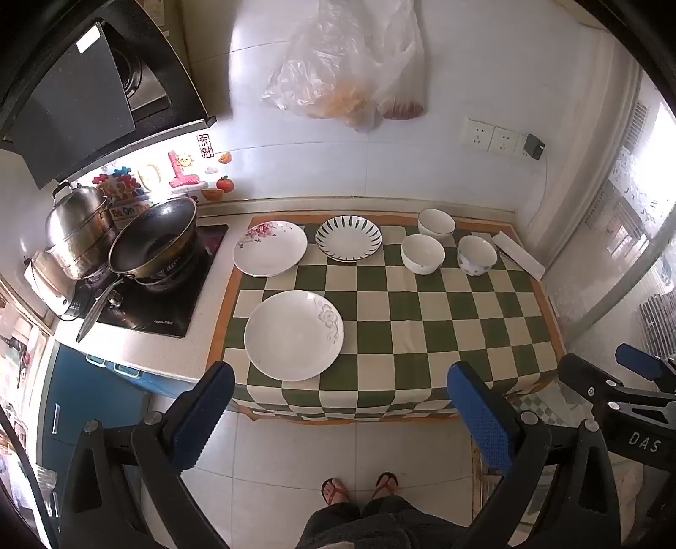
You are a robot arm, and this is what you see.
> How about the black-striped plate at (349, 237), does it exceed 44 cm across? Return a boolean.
False
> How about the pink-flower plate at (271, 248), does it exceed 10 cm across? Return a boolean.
True
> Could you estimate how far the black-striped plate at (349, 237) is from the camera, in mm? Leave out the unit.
749
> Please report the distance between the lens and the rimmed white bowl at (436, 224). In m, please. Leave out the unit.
0.747
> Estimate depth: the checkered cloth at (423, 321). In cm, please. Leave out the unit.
60.2
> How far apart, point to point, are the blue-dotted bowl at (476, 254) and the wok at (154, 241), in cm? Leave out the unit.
98.3
